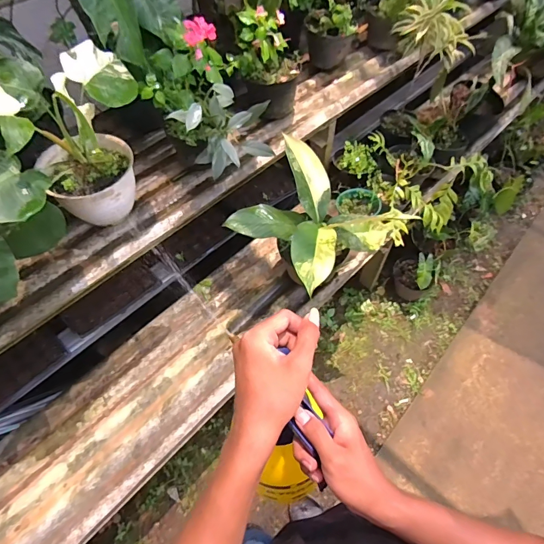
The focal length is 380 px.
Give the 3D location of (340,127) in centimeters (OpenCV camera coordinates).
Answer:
(31.6, -65.1, 174.3)

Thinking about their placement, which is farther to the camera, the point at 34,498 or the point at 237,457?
the point at 34,498

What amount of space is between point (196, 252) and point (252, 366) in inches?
40.72

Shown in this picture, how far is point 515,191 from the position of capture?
200.0 centimetres

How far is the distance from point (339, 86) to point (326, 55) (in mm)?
109

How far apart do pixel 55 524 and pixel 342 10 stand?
5.489 ft

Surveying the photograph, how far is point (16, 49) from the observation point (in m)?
0.891

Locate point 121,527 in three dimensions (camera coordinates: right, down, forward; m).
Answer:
(-0.490, 0.840, 1.255)

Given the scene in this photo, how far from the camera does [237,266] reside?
4.303 ft

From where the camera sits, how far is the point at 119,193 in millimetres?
927

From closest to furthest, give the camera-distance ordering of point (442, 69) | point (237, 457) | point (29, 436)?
point (237, 457), point (29, 436), point (442, 69)

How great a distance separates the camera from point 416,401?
1472mm

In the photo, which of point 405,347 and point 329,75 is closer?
point 329,75

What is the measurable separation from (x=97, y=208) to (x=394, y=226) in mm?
926

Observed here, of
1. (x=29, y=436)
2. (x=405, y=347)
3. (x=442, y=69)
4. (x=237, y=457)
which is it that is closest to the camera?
(x=237, y=457)

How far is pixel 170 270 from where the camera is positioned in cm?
127.2

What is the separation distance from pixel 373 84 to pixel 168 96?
79.4cm

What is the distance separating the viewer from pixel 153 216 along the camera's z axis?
1067 millimetres

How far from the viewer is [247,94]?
1236mm

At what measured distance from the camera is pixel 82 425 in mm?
1035

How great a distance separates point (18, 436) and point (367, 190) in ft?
4.183

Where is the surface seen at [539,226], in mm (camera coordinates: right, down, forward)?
(1460, -249, 1999)

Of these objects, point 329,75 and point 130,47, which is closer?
point 130,47
